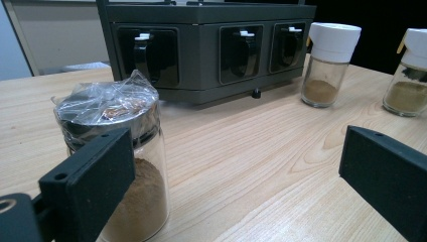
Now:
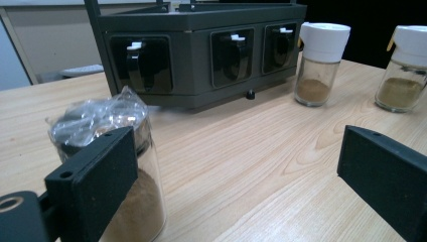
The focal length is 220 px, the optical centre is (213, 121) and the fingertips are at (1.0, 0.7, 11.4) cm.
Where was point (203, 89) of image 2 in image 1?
[210, 84]
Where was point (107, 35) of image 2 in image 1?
[114, 26]
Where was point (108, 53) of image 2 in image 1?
[115, 44]
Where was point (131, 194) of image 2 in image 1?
[135, 184]
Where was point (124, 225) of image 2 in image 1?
[127, 215]
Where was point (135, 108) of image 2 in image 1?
[145, 92]
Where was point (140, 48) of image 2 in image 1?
[148, 39]
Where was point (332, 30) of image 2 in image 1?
[343, 30]
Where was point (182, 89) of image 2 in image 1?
[189, 83]
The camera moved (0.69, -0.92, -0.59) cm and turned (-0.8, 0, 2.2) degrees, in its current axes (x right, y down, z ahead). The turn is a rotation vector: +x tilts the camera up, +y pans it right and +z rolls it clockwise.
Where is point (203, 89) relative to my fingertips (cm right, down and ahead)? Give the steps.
Same point in image 1: (210, 84)
Lens distortion: small
Corrected for the turn = (210, 84) rotated by (0.8, 0, -2.2) degrees = (209, 81)
Shift in y = 81 - 89 = -8 px, too small to triangulate
Depth ≈ 29.9 cm
Right of the camera = (x - centre x) * depth / focal length = (203 - 213) * 29.9 / 220 = -1.4 cm
Down from the camera = (y - centre y) * depth / focal length = (89 - 121) * 29.9 / 220 = -4.3 cm
From the fingertips = (right, down, depth) - fingertips = (-1.4, -4.3, 29.9) - (1.0, 0.7, 11.4) = (-2.4, -5.0, 18.5) cm
Would the fingertips close on that exact spot? no
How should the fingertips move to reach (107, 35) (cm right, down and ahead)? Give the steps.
Same point in image 1: (114, 26)
Lens distortion: small
Corrected for the turn = (114, 26) rotated by (0.8, 0, -2.2) degrees = (110, 26)
Shift in y = 26 - 35 = -9 px, too small to triangulate
Depth ≈ 26.6 cm
Right of the camera ≈ -13.0 cm
Down from the camera ≈ -10.5 cm
From the fingertips = (right, down, depth) - fingertips = (-13.0, -10.5, 26.6) - (1.0, 0.7, 11.4) = (-14.0, -11.2, 15.2) cm
Would the fingertips close on that exact spot? no
